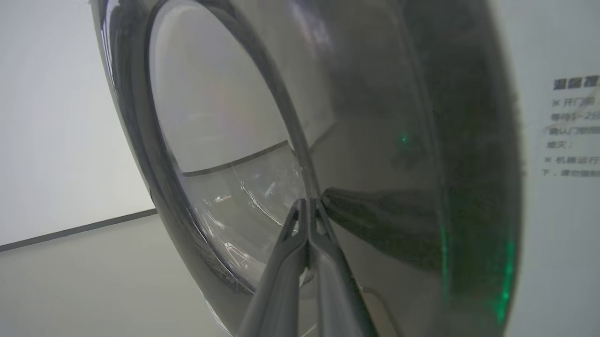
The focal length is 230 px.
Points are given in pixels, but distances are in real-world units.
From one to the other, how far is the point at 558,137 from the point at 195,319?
2.637 feet

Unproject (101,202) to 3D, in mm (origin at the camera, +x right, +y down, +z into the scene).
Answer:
(-1143, 200, 1298)

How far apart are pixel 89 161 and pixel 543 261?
169.2 cm

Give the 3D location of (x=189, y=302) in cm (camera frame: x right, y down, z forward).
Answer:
(-33.7, 41.3, 69.5)

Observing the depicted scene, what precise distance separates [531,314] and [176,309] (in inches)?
32.76

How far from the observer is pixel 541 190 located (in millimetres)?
100

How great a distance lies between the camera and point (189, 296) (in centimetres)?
72.4

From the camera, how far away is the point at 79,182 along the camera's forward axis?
1.225 m

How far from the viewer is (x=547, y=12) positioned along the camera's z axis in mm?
81

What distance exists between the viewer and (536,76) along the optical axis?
89 millimetres

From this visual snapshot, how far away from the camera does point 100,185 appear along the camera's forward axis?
4.190ft

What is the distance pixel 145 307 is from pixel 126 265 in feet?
1.189

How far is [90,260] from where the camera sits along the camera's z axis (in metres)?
1.049

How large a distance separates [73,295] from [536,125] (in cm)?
129.7

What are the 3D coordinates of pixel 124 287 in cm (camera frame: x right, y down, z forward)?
(-65.4, 44.5, 83.6)

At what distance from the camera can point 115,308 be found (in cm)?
73.5

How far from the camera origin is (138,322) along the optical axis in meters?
0.659
